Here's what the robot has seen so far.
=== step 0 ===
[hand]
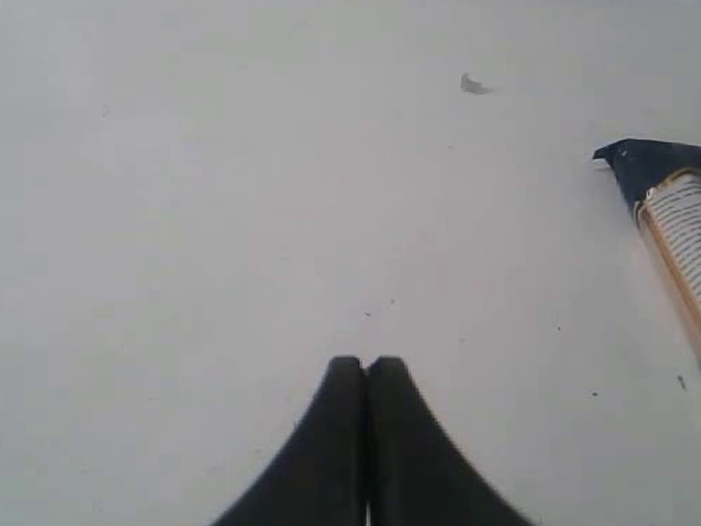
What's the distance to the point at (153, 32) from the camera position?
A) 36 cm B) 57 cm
B)
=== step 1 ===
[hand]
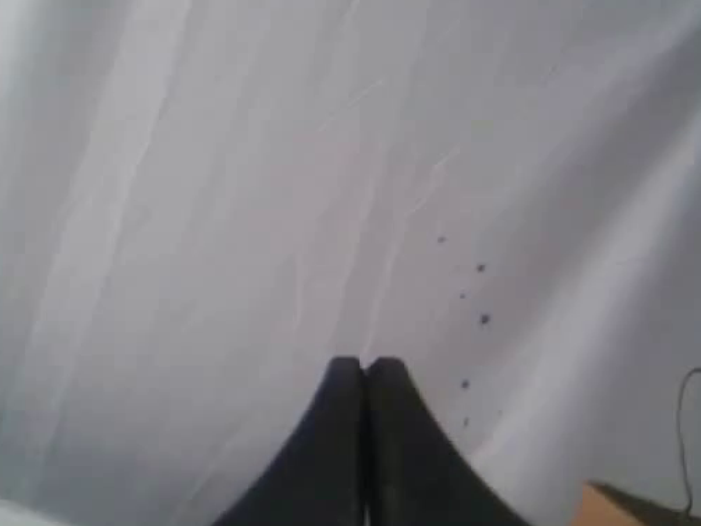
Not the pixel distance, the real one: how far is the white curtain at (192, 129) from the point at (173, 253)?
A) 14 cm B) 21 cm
A)
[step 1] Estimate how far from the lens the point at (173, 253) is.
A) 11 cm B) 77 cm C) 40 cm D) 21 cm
B)
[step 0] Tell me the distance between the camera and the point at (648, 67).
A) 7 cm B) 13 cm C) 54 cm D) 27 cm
C)
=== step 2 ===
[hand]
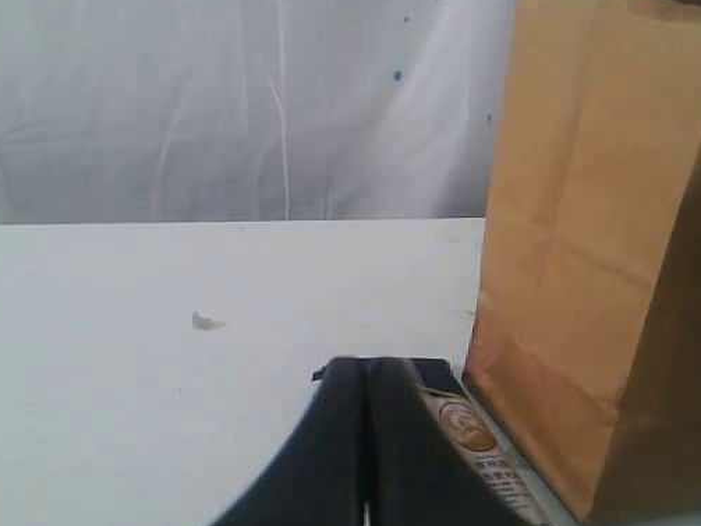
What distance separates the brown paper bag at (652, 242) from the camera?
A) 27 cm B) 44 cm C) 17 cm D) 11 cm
A)
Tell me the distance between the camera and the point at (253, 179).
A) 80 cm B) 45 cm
A)
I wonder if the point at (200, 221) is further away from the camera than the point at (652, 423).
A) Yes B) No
A)
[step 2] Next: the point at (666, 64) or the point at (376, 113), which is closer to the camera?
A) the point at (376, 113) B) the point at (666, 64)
B)
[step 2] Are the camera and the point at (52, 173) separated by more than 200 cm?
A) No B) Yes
A)
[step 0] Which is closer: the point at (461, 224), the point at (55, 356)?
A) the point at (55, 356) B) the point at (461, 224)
A)
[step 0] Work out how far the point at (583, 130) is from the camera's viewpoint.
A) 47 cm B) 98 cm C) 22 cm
A)
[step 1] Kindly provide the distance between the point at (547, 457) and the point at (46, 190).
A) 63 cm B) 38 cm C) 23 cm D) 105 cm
A)
